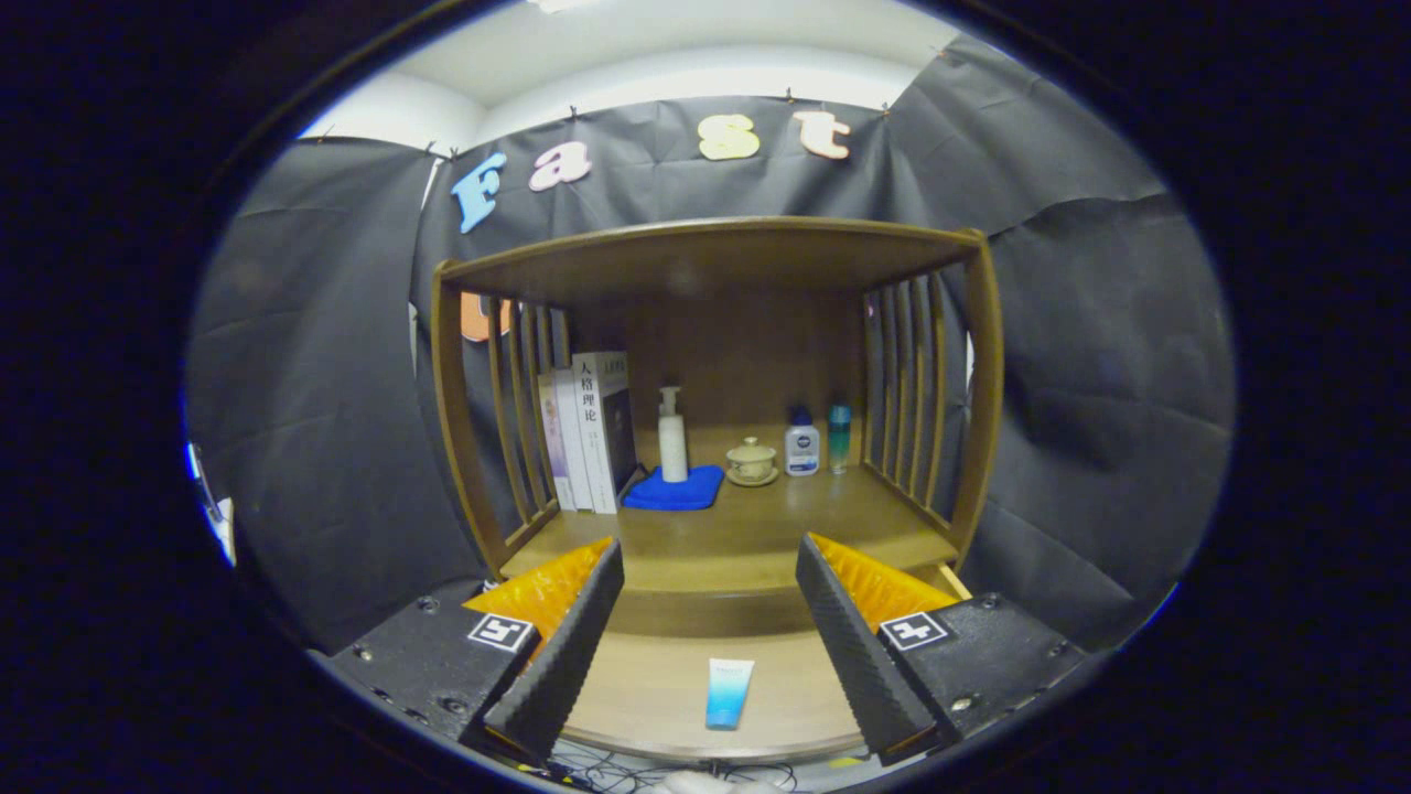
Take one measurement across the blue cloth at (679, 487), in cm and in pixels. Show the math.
True size ≈ 13.8 cm
Edges: (633, 487), (719, 487)
Size in pixels = 719 - 633 = 86 px
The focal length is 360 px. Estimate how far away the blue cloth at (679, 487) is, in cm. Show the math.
Depth = focal length × true size / size in pixels = 360 × 13.8 / 86 = 57.8 cm
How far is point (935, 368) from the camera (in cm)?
36.9
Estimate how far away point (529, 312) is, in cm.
46.1
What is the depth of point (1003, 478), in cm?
68.3
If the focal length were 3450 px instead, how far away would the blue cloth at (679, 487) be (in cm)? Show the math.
Depth = focal length × true size / size in pixels = 3450 × 13.8 / 86 = 553.6 cm
